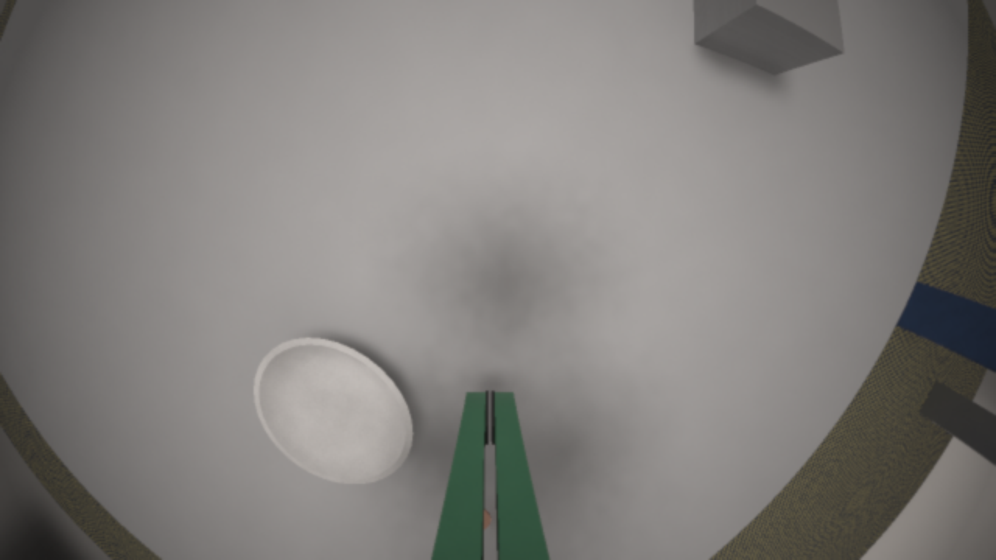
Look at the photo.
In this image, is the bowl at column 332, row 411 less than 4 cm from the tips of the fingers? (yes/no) No
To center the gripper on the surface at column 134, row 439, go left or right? Left
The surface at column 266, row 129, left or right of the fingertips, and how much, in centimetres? Left by 9.6 cm
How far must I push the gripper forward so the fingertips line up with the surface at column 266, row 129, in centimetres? 2.8 cm
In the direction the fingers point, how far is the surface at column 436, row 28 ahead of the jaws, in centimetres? 2.8 cm
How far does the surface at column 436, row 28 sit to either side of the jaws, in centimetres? Left by 2.1 cm
